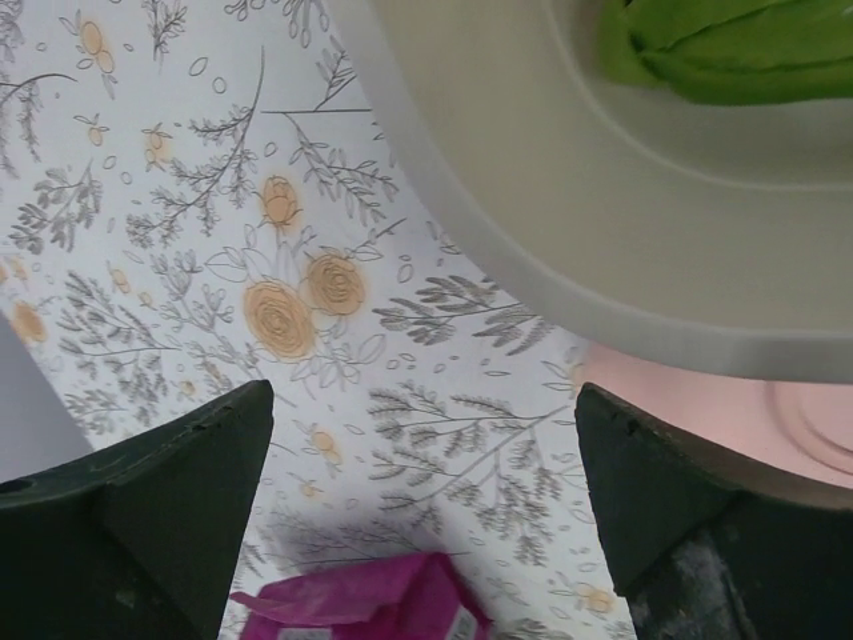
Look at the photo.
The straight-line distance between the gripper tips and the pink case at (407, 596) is 0.124 m.
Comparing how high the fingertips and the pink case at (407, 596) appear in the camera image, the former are higher.
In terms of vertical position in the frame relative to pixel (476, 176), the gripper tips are further down.
